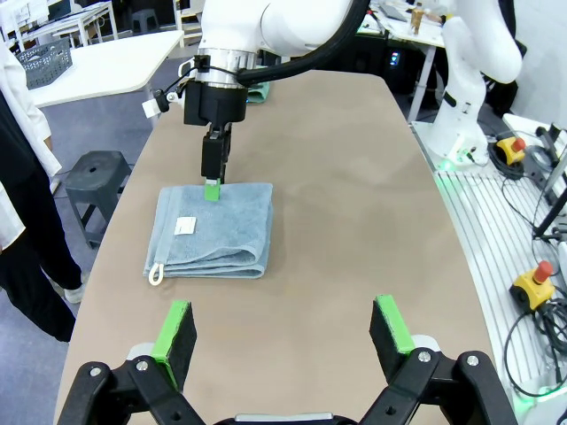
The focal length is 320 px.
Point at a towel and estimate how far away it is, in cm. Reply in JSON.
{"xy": [216, 233], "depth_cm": 48.6}
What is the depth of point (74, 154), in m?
2.04
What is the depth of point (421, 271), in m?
0.46
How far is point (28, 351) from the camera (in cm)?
111.3
